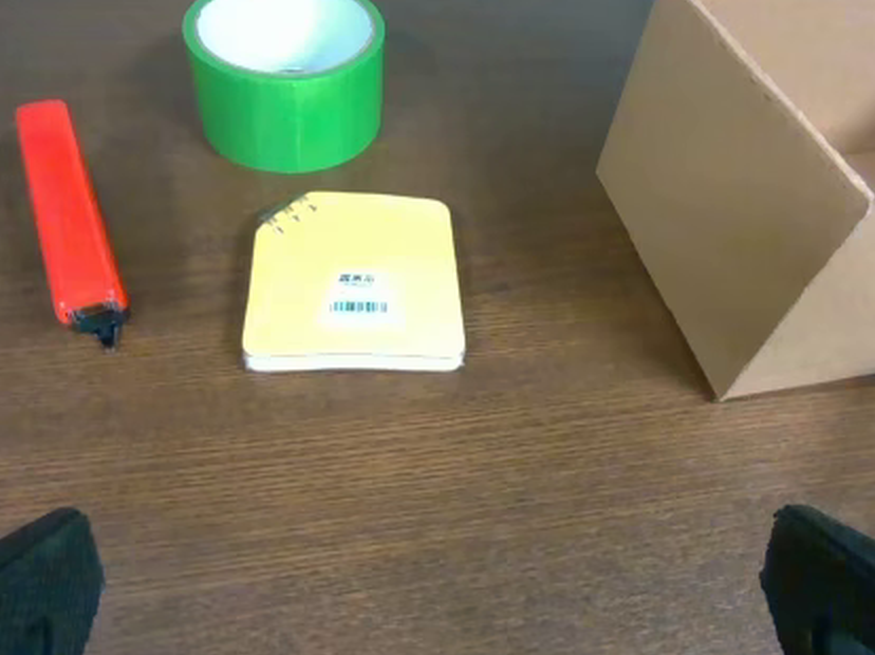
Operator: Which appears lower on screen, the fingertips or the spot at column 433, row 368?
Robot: the fingertips
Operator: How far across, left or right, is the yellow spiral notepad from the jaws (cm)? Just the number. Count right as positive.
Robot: -3.2
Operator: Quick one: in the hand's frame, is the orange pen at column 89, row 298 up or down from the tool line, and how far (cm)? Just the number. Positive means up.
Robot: -2.8
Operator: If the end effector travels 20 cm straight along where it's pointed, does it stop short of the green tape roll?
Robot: yes
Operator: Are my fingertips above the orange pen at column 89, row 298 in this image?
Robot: no
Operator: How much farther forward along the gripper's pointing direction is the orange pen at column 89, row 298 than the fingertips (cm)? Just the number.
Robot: 13.4
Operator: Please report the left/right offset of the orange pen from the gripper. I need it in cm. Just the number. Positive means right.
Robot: -11.6
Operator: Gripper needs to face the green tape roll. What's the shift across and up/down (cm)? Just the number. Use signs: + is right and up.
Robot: [-7.8, 4.1]
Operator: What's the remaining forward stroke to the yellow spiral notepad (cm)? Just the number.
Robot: 16.0
